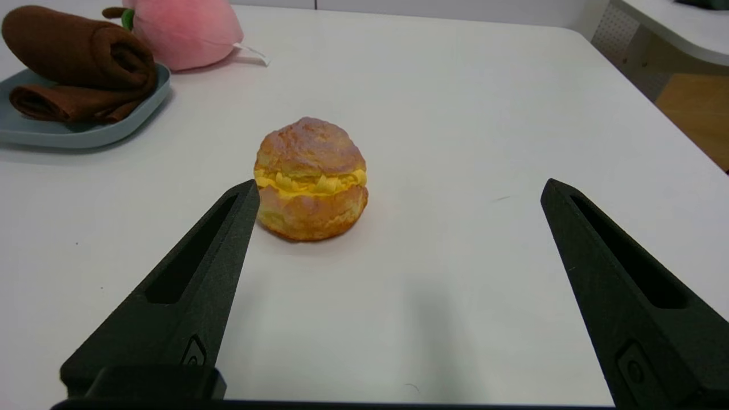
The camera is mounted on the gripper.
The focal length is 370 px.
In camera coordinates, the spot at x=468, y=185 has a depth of 286 millimeters.
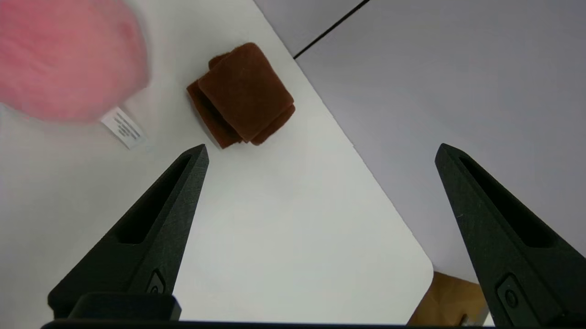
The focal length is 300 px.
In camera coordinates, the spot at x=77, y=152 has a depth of 267 millimeters.
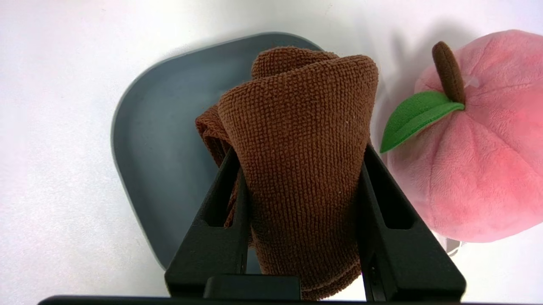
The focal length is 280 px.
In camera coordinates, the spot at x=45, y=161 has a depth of 144 millimeters.
